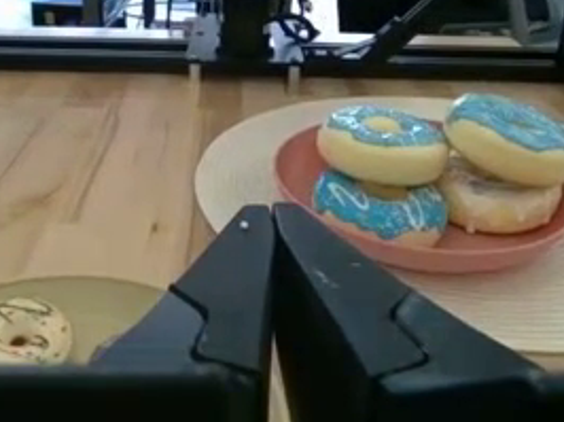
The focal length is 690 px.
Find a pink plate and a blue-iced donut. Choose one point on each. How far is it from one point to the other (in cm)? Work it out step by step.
Pink plate: pixel (469, 253), depth ≈ 38.4 cm
Blue-iced donut: pixel (384, 147), depth ≈ 41.7 cm
Offset across the image ≈ 7.0 cm
Depth offset = 41.7 − 38.4 = 3.3 cm
Total distance = √(offset across the image² + depth offset²) = √(7.0² + 3.3²) = 7.7 cm
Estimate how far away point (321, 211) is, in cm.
42.1
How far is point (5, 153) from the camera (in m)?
0.561
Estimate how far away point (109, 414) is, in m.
0.035
